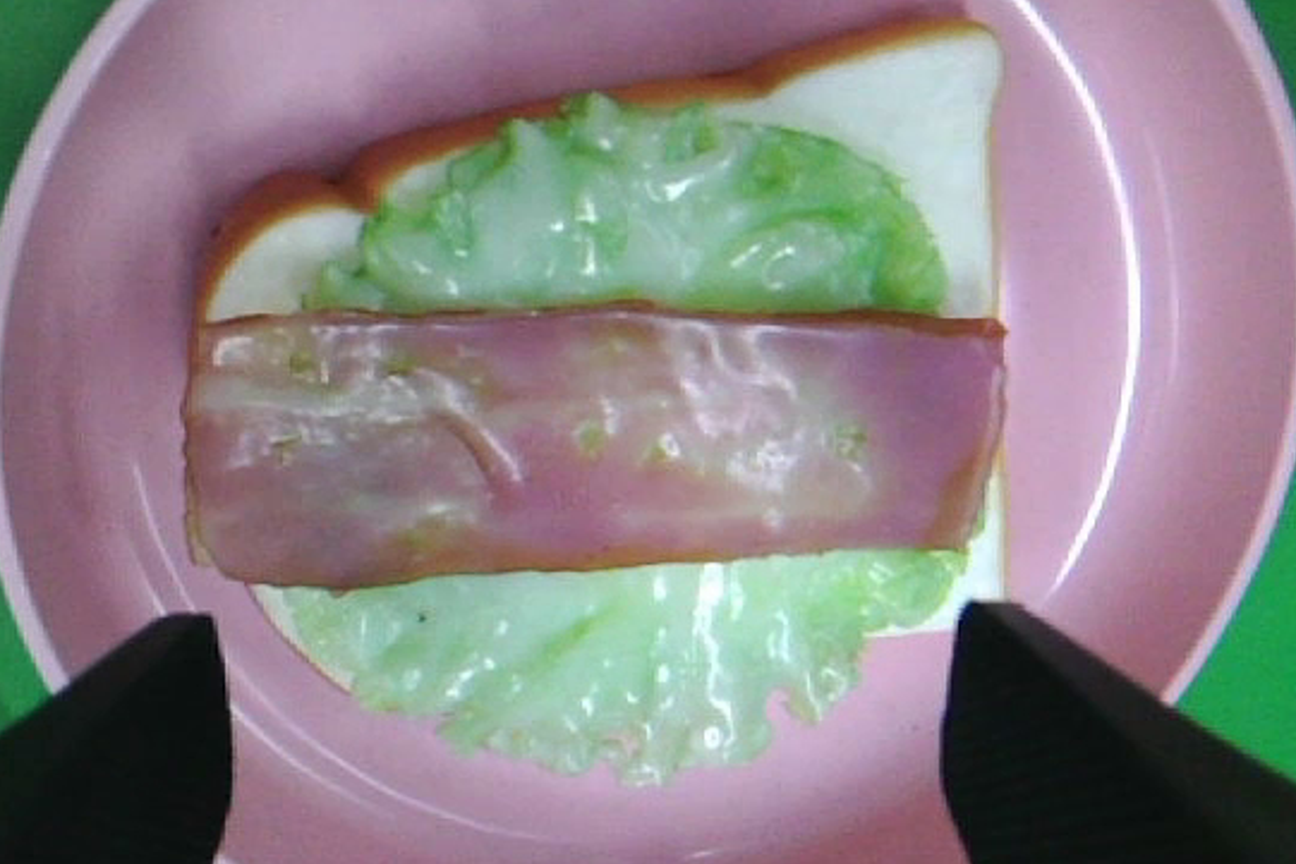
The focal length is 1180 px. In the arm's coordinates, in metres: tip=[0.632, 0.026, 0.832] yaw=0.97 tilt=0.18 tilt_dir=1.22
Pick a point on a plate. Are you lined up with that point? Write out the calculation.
Plate: at (341, 3)
Spot straight below the gripper: (507, 460)
Error right in the image ≈ -0.022 m
Error up in the image ≈ 0.066 m
Image right, in the arm's axes = (cos(yaw), sin(yaw)) = (cos(0.97), sin(0.97)) = (0.565, 0.825)
Image up, in the arm's axes = (-sin(yaw), cos(yaw)) = (-0.825, 0.565)
Move = error right * image right + error up * image up = -0.022 * (0.565, 0.825) + 0.066 * (-0.825, 0.565) = (-0.067, 0.019) m
Goal = tip + move = (0.632, 0.026) + (-0.067, 0.019) = (0.565, 0.045) m
Distance to move = sqrt((-0.067)^2 + 0.019^2) = 0.070 m
Lined up (within 0.02 m)? 0.070 >= 0.02, so no
